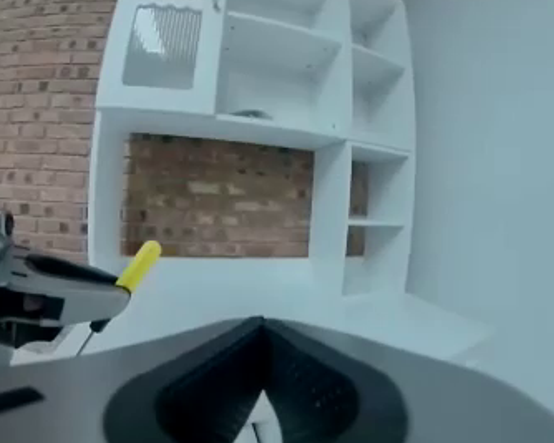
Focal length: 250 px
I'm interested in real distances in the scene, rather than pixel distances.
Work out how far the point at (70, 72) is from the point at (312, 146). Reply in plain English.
About 957 millimetres.
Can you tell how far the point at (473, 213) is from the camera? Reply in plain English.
Looks like 807 millimetres.
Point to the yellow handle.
(138, 266)
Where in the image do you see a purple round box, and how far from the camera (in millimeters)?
I can't tell, because I don't see any purple round box.
